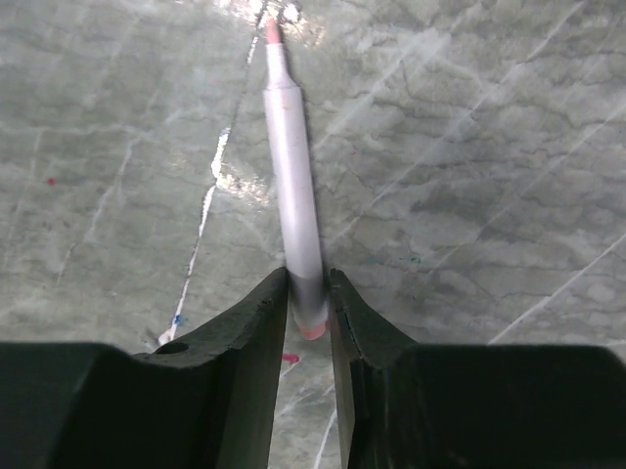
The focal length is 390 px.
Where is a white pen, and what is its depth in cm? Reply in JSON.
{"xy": [281, 95], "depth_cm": 12.4}
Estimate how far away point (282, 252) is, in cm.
14.9
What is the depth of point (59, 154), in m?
0.14
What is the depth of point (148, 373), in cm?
4.3
